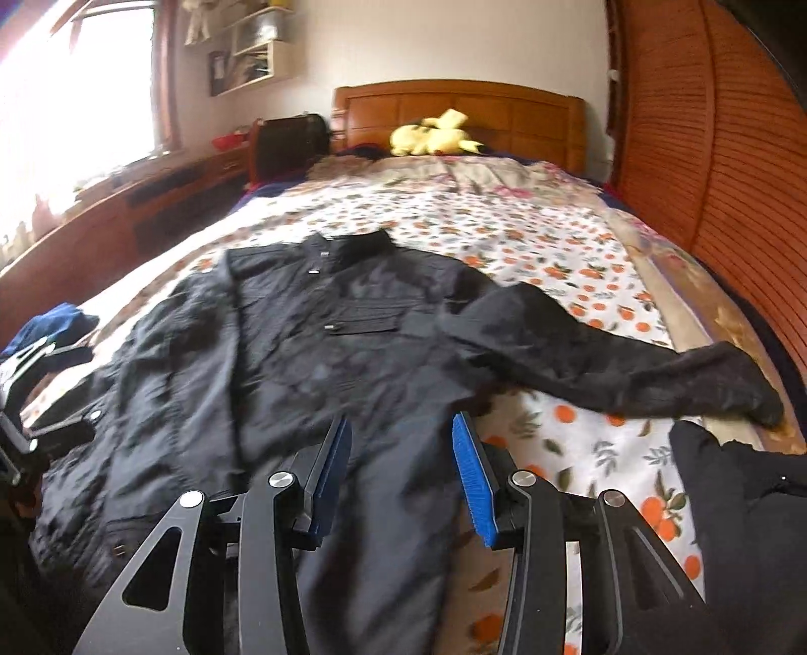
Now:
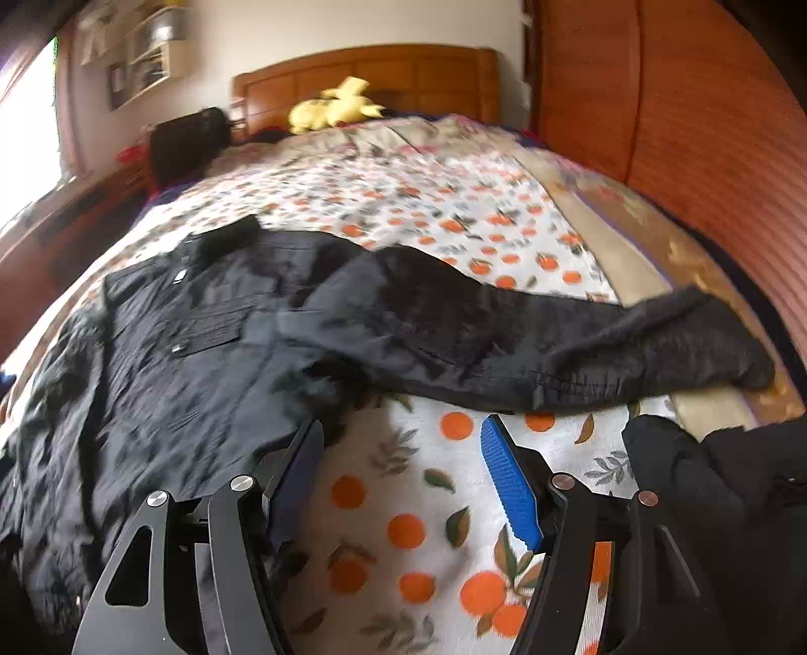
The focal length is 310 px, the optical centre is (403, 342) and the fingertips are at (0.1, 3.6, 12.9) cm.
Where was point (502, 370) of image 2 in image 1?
[597, 380]
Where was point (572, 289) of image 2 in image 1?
[642, 335]
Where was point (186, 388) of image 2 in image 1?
[349, 359]
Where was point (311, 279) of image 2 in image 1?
[456, 295]
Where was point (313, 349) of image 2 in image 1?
[475, 347]
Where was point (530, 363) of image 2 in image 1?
[614, 378]
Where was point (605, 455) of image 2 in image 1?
[656, 447]
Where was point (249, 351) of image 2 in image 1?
[411, 340]
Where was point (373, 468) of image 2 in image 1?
[512, 433]
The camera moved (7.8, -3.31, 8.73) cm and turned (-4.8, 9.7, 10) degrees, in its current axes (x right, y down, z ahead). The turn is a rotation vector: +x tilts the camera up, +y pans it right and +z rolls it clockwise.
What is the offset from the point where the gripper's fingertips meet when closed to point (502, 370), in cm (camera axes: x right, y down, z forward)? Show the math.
Same point in image 1: (597, 380)
Lens distortion: noticeable, but triangulation still works here
With the camera's turn undone = (597, 380) rotated by (4.8, -9.7, -10) degrees = (531, 325)
Disparity in y = 325 - 370 = -45 px
Pixels from centre = 325 - 342 = -17 px
Depth = (focal length * move down - pixels from centre * move ahead) / disparity = (310 * (-3.31) - (-17) * 8.73) / (-45) = (-1026.1 - (-148.41)) / (-45) = -877.69 / (-45) = 19.5 cm
Right of the camera ≈ 6.5 cm
Down from the camera ≈ 1.8 cm
Offset = (right, down, depth) - fingertips = (6.5, 1.8, 19.5) - (0.1, 3.6, 12.9) = (6.4, -1.8, 6.6) cm
Would the fingertips close on that exact spot? no
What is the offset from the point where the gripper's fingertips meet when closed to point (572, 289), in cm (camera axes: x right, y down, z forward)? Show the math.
Same point in image 1: (642, 335)
Lens distortion: too large to triangulate
Depth ≈ 26.3 cm
Right of the camera ≈ 16.1 cm
Down from the camera ≈ -5.0 cm
Offset = (right, down, depth) - fingertips = (16.1, -5.0, 26.3) - (0.1, 3.6, 12.9) = (16.0, -8.6, 13.4) cm
Would the fingertips close on that exact spot? no
